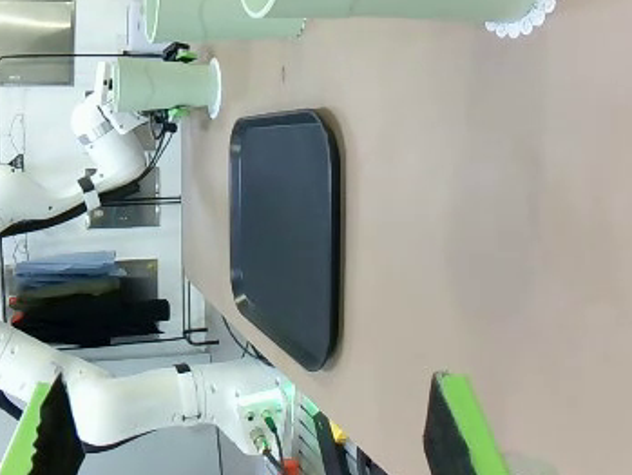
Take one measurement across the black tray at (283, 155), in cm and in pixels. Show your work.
True size ~ 26.2 cm
Opposite edges: (285, 113), (285, 350)
Size in the image = 350 - 113 = 237 px
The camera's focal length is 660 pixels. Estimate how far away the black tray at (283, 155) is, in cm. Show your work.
Distance from the camera = focal length * true size / size in the image = 660 * 26.2 / 237 = 73.0 cm
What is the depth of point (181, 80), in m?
1.011
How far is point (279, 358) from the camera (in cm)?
76.8
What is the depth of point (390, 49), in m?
0.500
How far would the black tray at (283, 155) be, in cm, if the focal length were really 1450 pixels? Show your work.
Distance from the camera = focal length * true size / size in the image = 1450 * 26.2 / 237 = 160.3 cm
